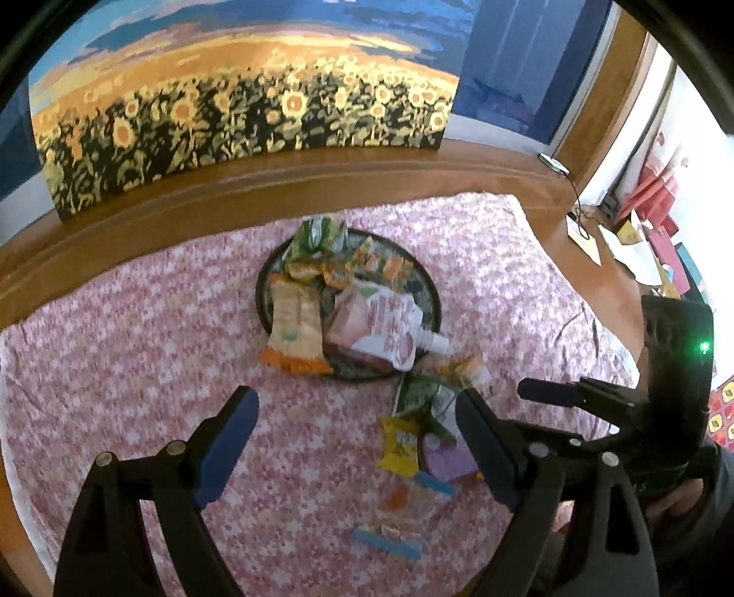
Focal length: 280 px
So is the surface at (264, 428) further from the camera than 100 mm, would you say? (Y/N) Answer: Y
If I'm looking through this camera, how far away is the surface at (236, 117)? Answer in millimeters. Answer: 203 mm
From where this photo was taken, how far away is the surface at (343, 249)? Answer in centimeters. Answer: 27.9 cm
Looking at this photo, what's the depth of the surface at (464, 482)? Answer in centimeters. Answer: 18.8 cm
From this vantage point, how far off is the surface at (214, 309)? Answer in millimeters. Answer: 232 mm
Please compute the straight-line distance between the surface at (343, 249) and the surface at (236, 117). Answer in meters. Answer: 0.177 m
